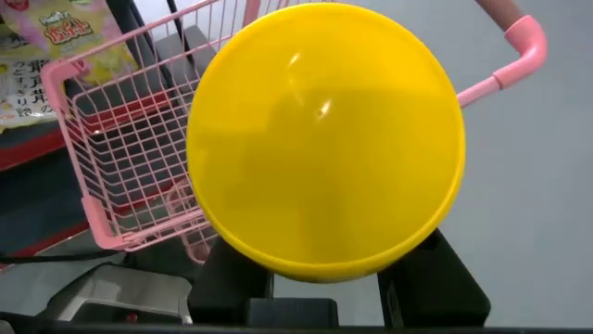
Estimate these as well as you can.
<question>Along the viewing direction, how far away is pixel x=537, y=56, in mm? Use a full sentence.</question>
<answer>The z-distance from the camera to pixel x=537, y=56 is 354 mm.</answer>
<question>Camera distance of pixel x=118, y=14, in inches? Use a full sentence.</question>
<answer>In this image, the depth of pixel x=118, y=14 is roughly 27.3 in.</answer>
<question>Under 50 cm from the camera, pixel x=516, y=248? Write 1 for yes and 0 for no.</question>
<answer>0</answer>
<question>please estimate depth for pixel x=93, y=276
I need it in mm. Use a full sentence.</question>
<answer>In this image, the depth of pixel x=93, y=276 is roughly 824 mm.</answer>
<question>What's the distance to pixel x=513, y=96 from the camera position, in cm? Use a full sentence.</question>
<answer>The distance between the lens and pixel x=513, y=96 is 132.8 cm.</answer>
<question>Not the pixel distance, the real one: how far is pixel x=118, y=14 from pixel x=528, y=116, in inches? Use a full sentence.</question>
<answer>The Euclidean distance from pixel x=118, y=14 to pixel x=528, y=116 measures 60.2 in.</answer>
